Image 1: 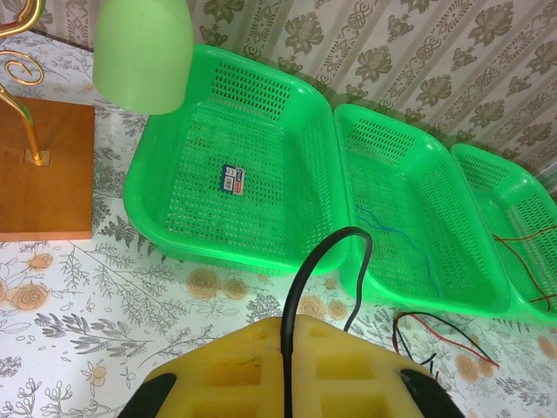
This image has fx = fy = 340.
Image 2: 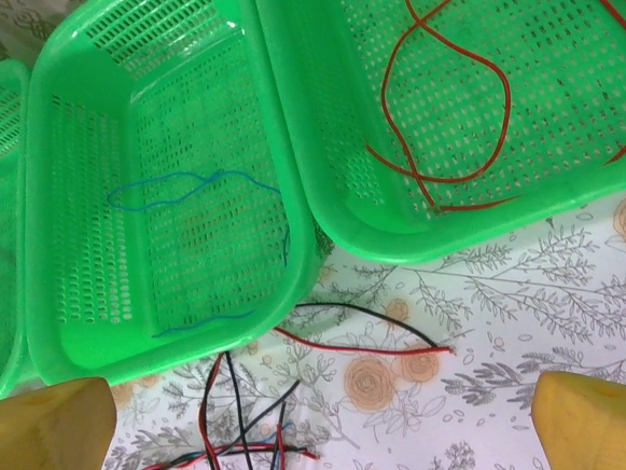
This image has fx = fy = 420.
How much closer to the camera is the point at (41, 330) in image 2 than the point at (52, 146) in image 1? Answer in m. 0.079 metres
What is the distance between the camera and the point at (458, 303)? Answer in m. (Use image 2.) ~0.298 metres
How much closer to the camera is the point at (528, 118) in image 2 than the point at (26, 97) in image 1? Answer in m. 0.145 metres
